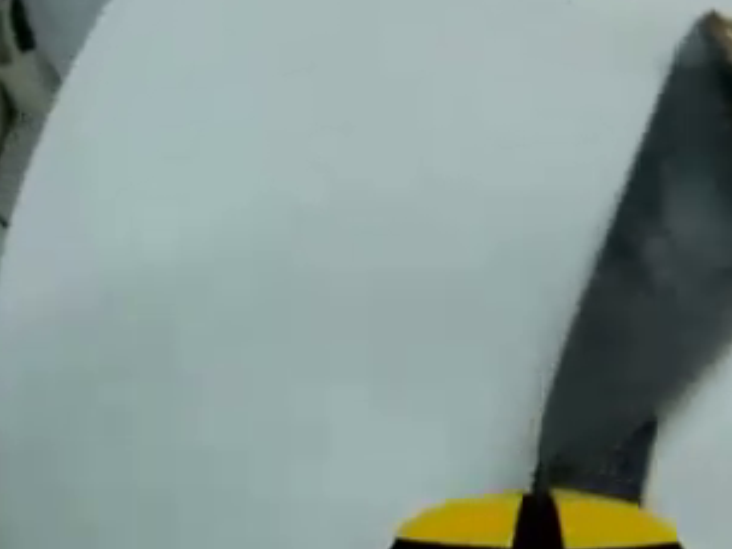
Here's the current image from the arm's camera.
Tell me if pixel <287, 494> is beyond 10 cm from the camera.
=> yes
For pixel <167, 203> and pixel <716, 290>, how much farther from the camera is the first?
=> 10.6 cm
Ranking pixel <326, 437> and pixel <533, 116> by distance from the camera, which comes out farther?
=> pixel <533, 116>
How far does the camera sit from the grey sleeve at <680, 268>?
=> 19.2 cm
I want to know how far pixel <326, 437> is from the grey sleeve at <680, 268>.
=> 16.7 cm
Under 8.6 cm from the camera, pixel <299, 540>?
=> no
